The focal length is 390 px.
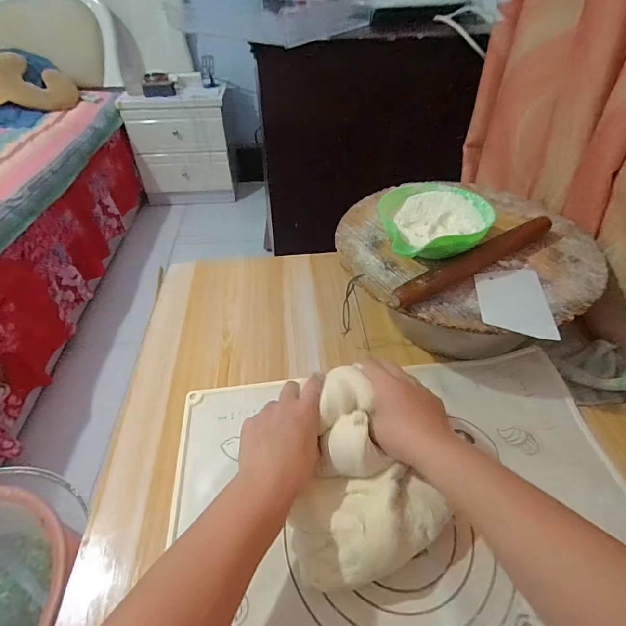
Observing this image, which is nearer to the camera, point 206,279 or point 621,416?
point 621,416

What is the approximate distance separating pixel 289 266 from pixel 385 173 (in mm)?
468

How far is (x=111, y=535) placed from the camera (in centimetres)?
40.8

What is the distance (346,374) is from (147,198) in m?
1.984

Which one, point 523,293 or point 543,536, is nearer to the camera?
point 543,536

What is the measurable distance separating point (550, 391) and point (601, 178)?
12.22 inches

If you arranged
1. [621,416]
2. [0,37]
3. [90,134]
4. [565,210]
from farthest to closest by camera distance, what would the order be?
1. [0,37]
2. [90,134]
3. [565,210]
4. [621,416]

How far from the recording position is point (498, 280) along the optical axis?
49.7 cm

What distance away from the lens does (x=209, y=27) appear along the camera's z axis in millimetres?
1802

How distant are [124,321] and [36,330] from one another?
289 millimetres

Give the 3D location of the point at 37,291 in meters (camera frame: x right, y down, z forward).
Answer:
(-0.825, -0.066, 1.158)

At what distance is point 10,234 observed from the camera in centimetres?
107.5

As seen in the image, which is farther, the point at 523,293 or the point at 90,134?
the point at 90,134

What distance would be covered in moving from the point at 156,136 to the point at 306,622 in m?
1.983

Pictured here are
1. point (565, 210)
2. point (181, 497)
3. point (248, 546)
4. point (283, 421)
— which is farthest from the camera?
point (565, 210)

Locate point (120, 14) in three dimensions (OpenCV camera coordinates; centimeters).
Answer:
(-90.3, -139.7, 181.4)

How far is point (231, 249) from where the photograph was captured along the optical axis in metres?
1.749

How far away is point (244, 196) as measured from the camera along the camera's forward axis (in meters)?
2.082

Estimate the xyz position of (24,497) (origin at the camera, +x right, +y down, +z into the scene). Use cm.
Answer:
(-41.9, 26.8, 56.3)

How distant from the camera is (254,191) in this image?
2.142 m

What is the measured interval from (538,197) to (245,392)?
1.969 feet

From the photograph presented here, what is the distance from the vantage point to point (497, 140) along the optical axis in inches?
30.80

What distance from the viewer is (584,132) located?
0.558 m
